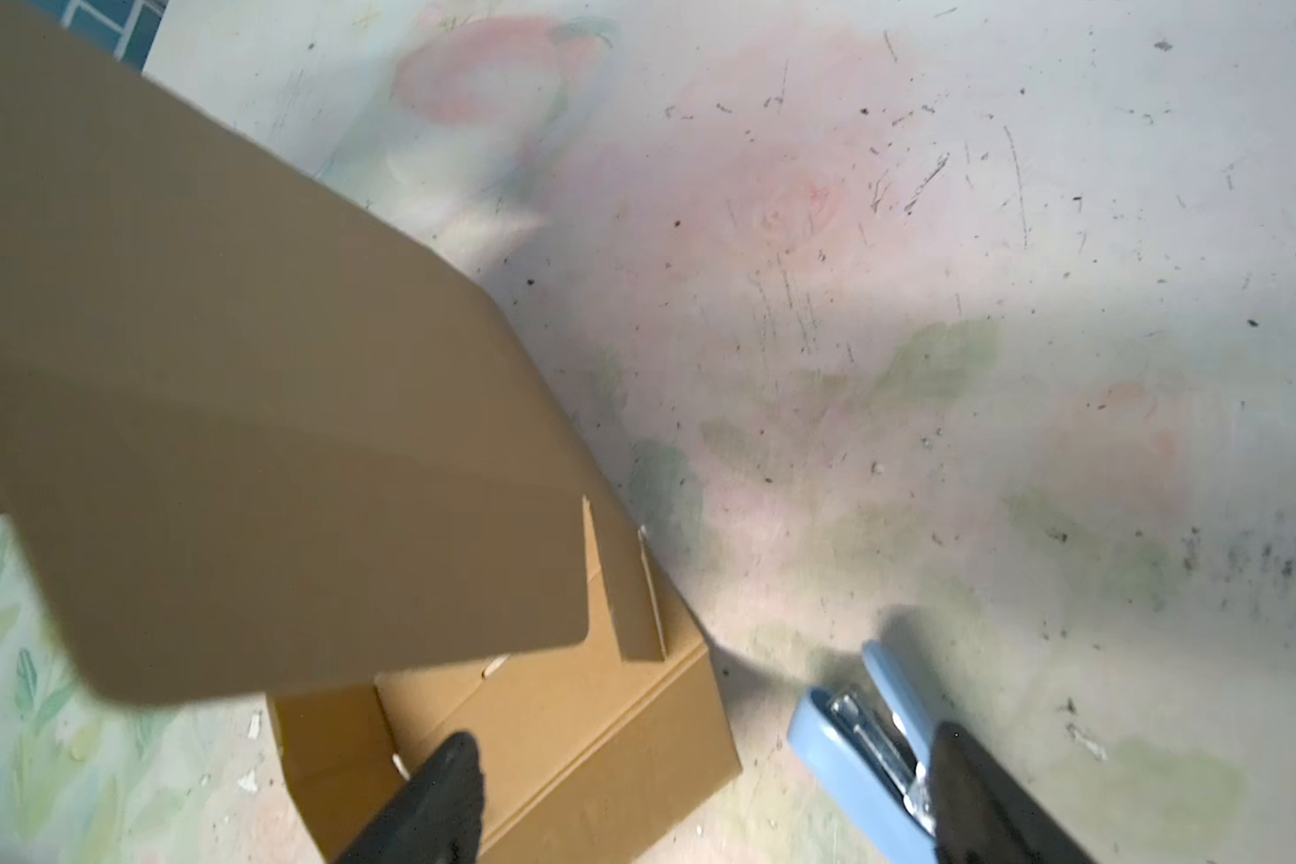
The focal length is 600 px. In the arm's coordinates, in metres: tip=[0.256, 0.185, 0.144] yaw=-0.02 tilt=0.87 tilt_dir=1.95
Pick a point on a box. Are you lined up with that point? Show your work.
Box: at (304, 518)
Spot straight below the gripper: (837, 691)
Offset right in the image: about -0.076 m
Offset up in the image: about 0.037 m
Image right, in the arm's axes = (cos(yaw), sin(yaw)) = (cos(-0.02), sin(-0.02)) = (1.000, -0.020)
Image up, in the arm's axes = (-sin(yaw), cos(yaw)) = (0.020, 1.000)
Move = offset right * image right + offset up * image up = -0.076 * (1.000, -0.020) + 0.037 * (0.020, 1.000) = (-0.075, 0.039) m
Target = tip + move = (0.256, 0.185) + (-0.075, 0.039) = (0.181, 0.224) m
Length of the move = sqrt((-0.075)^2 + 0.039^2) = 0.085 m
Lined up (within 0.02 m)? 0.085 >= 0.02, so no
